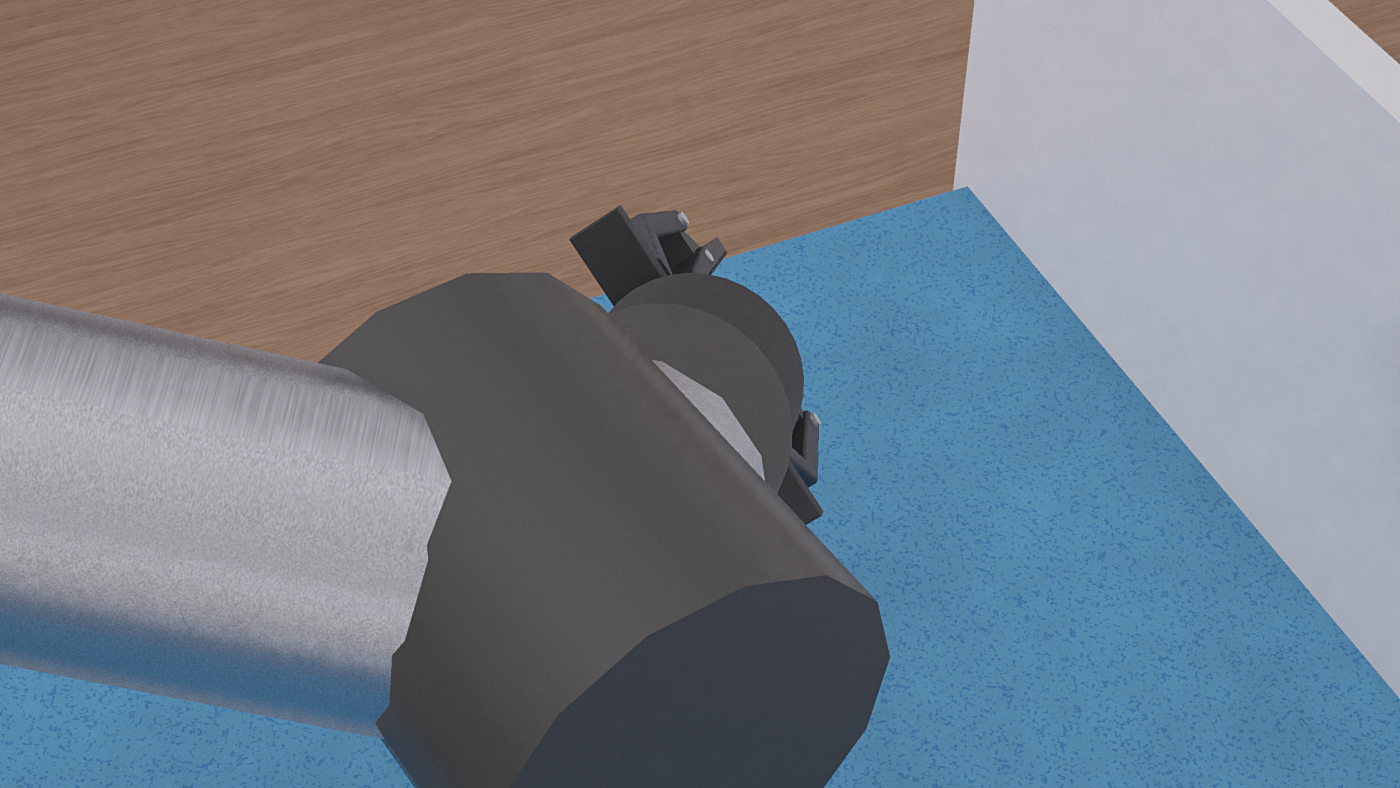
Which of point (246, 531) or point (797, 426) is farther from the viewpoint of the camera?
point (797, 426)

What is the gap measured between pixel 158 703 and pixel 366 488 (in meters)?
0.426

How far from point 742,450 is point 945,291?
0.488 m

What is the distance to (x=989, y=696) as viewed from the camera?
2.889ft

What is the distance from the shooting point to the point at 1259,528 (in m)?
0.941

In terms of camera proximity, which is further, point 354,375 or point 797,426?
point 797,426

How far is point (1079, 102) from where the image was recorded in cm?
97.5

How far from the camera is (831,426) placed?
98.2cm

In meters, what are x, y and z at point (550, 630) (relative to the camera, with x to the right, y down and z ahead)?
(-0.030, 0.047, 0.460)

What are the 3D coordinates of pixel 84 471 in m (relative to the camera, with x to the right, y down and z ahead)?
(-0.125, 0.016, 0.470)

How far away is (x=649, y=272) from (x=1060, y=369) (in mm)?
345

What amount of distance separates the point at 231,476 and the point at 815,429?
1.064 feet

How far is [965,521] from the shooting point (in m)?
0.944

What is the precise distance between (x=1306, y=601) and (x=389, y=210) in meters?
1.509

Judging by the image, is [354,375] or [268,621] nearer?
[268,621]

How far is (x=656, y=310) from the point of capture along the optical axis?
642 mm

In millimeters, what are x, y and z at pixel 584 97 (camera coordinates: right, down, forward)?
(-121, -312, 2431)

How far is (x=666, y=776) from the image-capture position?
1.602 feet

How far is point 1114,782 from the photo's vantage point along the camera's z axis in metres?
0.853

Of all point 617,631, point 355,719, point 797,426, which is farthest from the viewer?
point 797,426

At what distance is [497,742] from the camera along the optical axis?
0.460 meters

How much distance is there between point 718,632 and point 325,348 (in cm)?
172.8

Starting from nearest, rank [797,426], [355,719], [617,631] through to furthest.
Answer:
[617,631] < [355,719] < [797,426]
